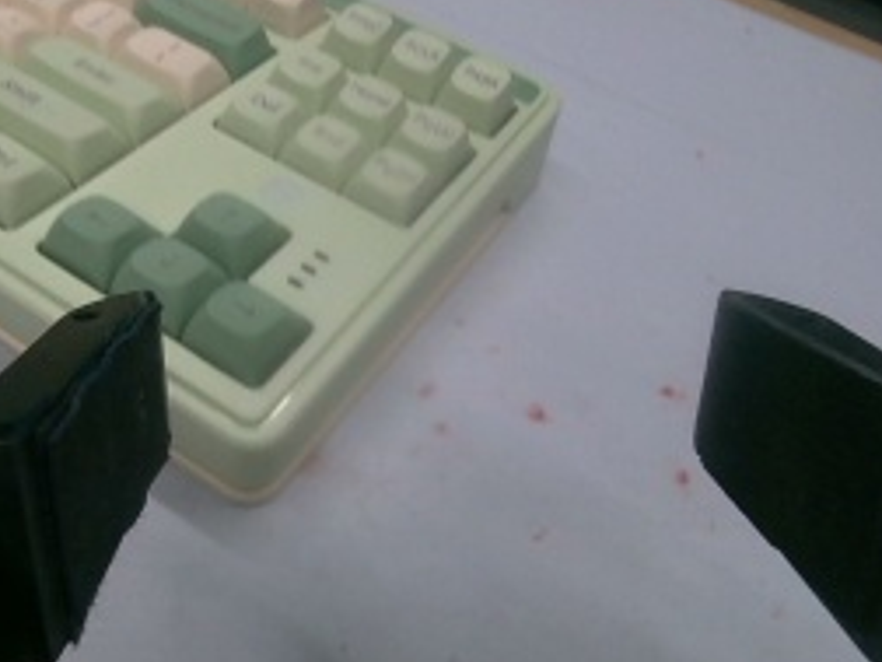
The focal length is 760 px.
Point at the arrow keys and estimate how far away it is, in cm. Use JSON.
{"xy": [166, 264], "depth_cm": 15.1}
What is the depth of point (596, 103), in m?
0.29
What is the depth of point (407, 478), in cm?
16.5
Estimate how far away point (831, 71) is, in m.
0.36
